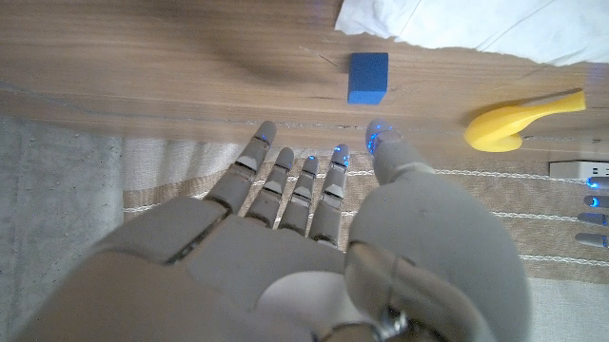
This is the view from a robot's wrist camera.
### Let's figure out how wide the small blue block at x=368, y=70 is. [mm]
26 mm or so.

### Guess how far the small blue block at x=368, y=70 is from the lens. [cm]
Estimated at 15 cm.

